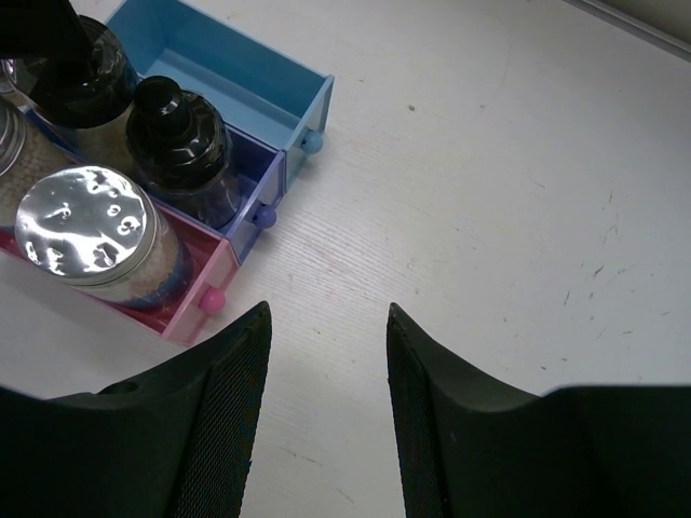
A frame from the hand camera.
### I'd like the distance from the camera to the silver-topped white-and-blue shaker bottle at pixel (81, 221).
19cm.

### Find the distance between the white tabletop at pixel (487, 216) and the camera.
39cm.

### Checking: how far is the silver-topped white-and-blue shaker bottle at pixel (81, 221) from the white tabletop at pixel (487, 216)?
32cm.

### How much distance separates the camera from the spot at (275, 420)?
33cm.

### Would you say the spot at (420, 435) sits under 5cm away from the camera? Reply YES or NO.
NO.

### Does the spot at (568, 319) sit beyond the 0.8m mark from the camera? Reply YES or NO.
NO.

